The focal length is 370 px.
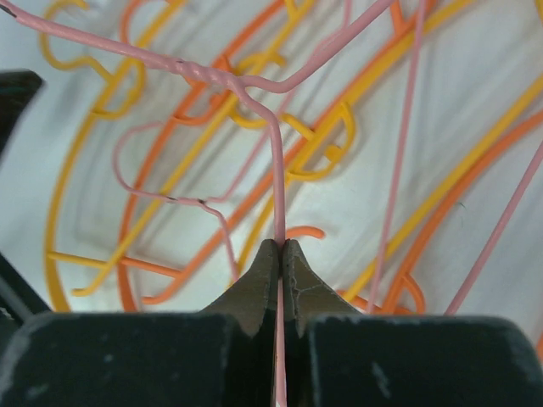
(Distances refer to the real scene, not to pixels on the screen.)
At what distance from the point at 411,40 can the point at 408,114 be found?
0.156ft

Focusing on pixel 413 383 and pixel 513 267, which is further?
pixel 513 267

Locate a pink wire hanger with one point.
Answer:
(277, 170)

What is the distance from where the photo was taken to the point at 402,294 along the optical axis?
0.815ft

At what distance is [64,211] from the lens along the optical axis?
1.173ft

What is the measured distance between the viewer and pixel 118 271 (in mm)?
317

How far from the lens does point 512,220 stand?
0.738ft

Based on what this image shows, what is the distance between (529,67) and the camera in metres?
0.219

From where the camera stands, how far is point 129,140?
32.8cm

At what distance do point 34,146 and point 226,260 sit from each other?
0.234 m

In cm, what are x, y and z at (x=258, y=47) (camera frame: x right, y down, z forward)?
(-1.0, -12.0, 28.1)

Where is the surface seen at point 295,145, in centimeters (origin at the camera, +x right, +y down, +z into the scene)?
(1.8, -4.2, 26.8)

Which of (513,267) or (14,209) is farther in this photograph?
(14,209)

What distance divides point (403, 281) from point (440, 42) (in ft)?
0.529

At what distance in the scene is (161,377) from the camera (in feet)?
0.103

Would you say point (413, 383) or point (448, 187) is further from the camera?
point (448, 187)

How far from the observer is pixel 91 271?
1.139 ft

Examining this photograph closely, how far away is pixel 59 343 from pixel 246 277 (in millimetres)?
69
